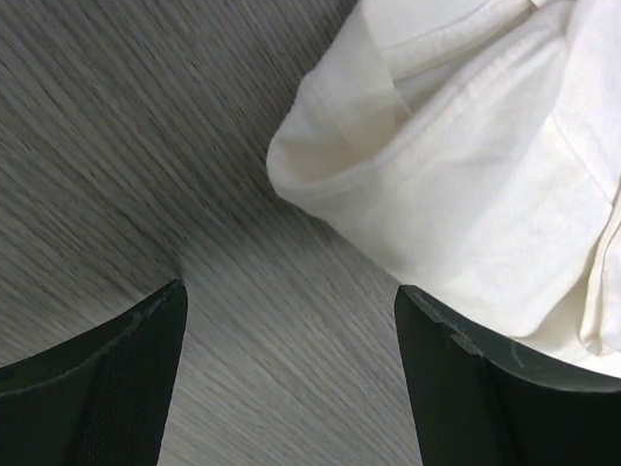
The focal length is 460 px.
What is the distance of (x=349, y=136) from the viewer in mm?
139

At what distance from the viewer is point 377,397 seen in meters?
0.204

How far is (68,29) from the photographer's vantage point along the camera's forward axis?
0.118 meters

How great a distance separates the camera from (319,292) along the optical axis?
173 mm

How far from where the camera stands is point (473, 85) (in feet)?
0.448

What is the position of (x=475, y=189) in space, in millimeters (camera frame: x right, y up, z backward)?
(53, 14, -147)

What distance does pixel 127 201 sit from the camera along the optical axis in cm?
13.8

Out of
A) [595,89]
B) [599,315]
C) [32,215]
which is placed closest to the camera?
[32,215]

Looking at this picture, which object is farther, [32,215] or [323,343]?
[323,343]

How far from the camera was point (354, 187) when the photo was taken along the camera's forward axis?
13.1cm

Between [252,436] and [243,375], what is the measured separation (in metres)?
0.032

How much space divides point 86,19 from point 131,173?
0.042 metres

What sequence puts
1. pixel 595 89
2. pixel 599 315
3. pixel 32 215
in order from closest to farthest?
pixel 32 215, pixel 595 89, pixel 599 315

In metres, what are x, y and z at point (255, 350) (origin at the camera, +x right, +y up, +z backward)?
(-0.021, -0.045, -0.173)

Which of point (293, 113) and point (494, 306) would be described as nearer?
point (293, 113)

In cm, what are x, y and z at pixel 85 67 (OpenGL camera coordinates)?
(-6.0, 4.4, -12.2)

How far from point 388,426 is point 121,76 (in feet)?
0.599

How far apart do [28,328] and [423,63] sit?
151mm

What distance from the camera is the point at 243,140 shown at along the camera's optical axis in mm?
143

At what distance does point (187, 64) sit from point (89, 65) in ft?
0.085

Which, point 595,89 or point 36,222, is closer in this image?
point 36,222

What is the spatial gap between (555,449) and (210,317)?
122 millimetres

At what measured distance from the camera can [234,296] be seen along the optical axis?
161 mm
